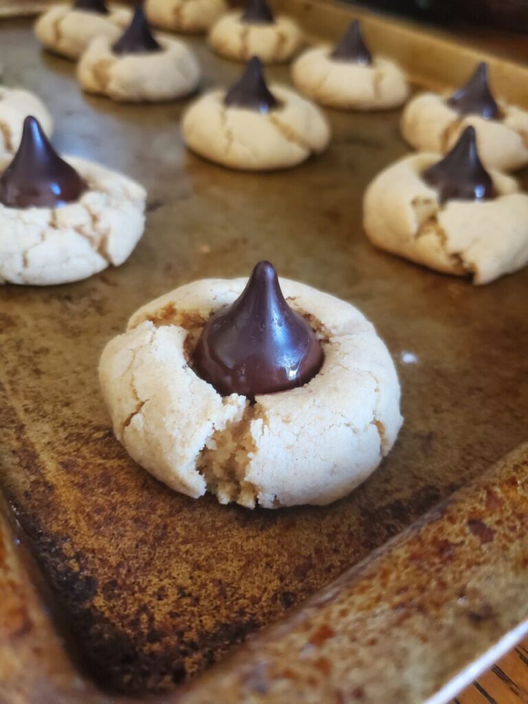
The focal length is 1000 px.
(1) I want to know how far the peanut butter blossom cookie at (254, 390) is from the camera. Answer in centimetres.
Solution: 16.5 cm
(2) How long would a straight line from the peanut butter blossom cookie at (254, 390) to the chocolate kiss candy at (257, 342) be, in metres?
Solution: 0.008 m
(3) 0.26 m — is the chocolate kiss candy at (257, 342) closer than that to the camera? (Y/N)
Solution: Y
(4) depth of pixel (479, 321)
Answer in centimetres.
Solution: 20.9 cm
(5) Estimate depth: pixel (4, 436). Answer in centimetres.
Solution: 17.3 cm
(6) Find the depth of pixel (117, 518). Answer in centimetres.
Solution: 16.2 cm
